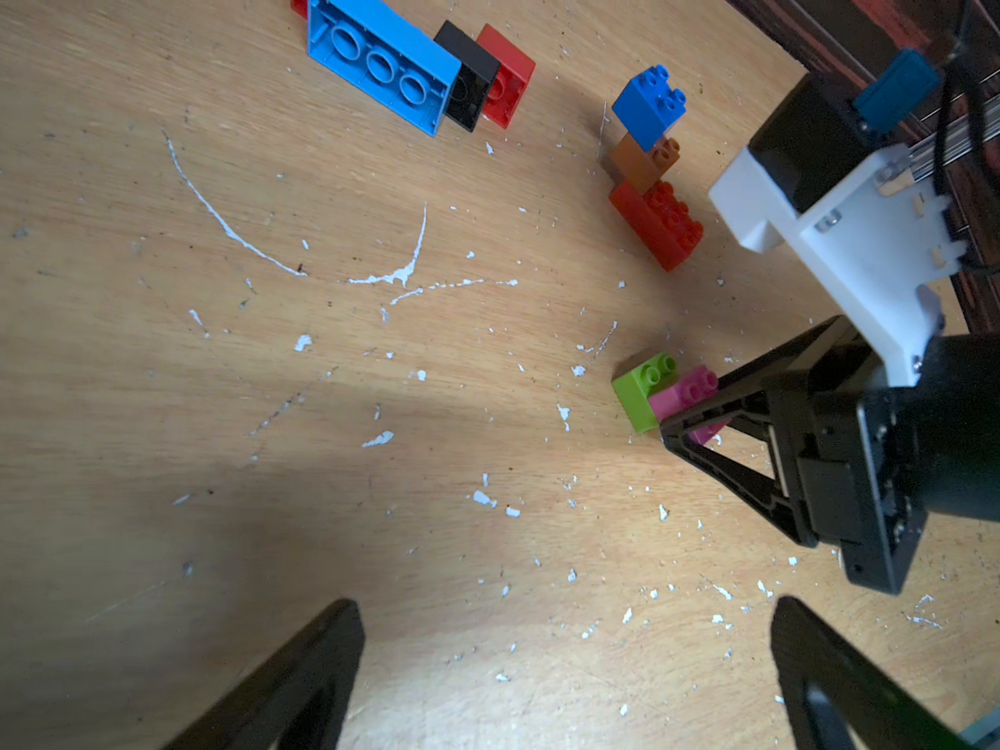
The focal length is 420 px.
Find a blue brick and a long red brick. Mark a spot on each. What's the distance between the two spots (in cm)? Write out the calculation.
Blue brick: at (650, 103), depth: about 23.6 cm
Long red brick: at (657, 225), depth: about 27.6 cm
Difference in the image plane: about 5.2 cm
Depth difference = 27.6 - 23.6 = 4.0 cm
Straight-line distance = sqrt(difference in the image plane^2 + depth difference^2) = sqrt(5.2^2 + 4.0^2) = 6.6 cm
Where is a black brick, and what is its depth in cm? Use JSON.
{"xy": [470, 74], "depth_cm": 21.8}
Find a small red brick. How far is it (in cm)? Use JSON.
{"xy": [506, 74], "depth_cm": 23.2}
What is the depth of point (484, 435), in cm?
19.3
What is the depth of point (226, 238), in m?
0.162
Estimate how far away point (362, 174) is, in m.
0.199
